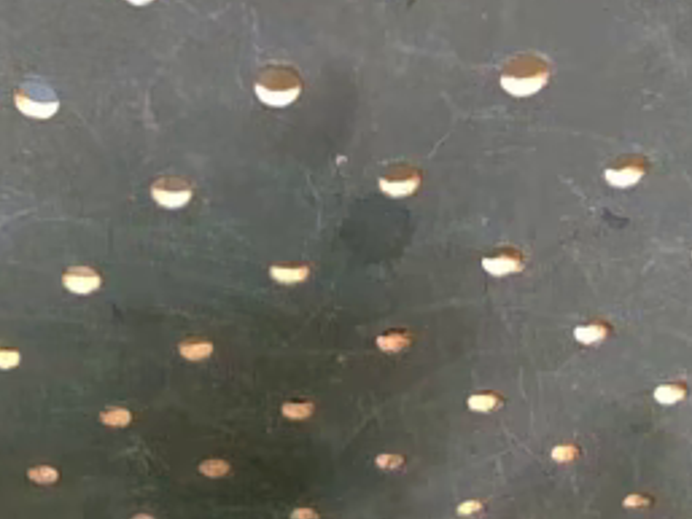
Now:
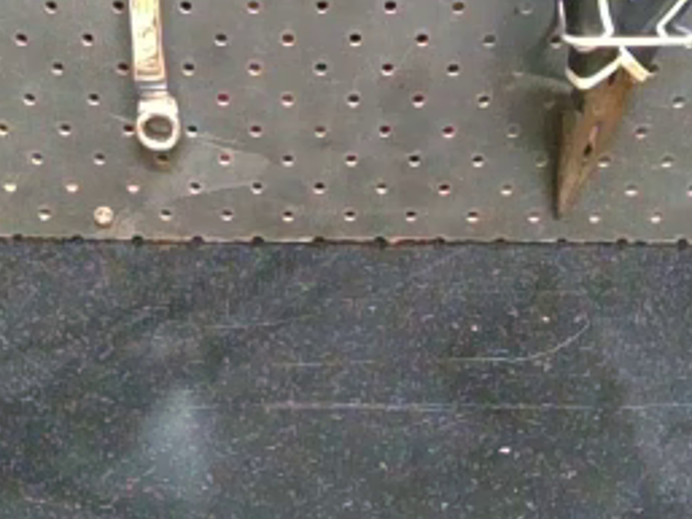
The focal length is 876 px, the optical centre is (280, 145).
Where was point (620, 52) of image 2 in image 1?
out of view
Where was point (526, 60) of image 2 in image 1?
out of view
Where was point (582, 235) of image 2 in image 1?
out of view
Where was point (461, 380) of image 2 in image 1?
out of view
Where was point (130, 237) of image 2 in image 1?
out of view
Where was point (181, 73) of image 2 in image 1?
out of view
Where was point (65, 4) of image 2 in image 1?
out of view
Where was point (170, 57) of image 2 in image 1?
out of view
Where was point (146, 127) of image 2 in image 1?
out of view
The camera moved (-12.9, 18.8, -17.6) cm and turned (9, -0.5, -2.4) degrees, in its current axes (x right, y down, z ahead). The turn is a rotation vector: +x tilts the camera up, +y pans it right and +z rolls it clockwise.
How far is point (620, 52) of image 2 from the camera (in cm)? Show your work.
In image 1: out of view, so can't triangulate
Estimated depth ~ 30.3 cm
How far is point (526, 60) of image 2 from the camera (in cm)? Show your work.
In image 1: out of view, so can't triangulate
Estimated depth ~ 34.1 cm
